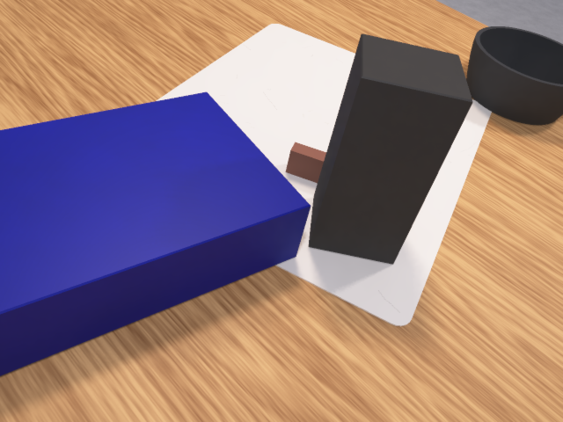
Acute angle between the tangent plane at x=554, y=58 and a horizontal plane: 80 deg
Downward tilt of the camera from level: 43 deg
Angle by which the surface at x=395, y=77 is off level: 0 deg
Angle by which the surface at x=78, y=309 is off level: 90 deg
